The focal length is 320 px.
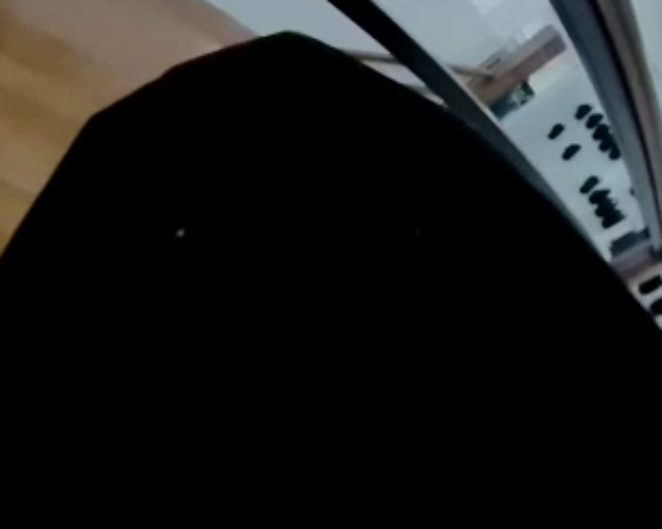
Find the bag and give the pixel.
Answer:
(309, 371)

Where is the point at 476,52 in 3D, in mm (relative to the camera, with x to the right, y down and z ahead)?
(900, -1300, 1606)

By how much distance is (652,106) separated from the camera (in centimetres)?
31.9

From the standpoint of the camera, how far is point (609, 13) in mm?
218

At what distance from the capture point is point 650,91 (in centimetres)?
29.9

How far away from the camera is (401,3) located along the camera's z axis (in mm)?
1304

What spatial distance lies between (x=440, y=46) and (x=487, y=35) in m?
0.385

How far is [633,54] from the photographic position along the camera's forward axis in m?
0.255

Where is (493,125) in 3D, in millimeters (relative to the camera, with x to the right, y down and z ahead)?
(223, -186, 381)

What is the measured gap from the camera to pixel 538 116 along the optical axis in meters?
3.083

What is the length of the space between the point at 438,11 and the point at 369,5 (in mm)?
1666

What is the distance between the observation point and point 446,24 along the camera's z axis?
1433 mm

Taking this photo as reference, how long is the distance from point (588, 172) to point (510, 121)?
41.31 inches

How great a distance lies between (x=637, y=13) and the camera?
0.709 ft
